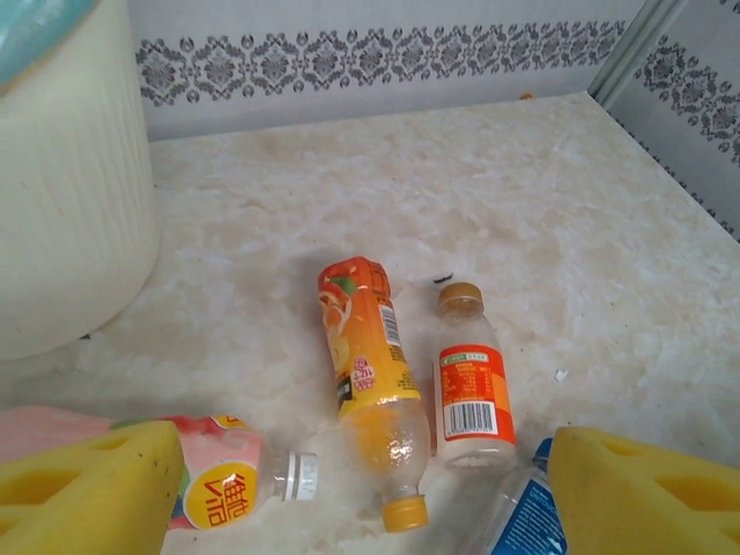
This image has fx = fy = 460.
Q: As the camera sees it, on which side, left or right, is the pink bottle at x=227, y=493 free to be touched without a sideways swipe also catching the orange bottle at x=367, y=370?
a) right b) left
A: b
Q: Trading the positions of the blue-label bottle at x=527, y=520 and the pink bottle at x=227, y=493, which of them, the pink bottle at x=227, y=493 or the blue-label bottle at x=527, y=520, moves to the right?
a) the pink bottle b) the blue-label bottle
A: a
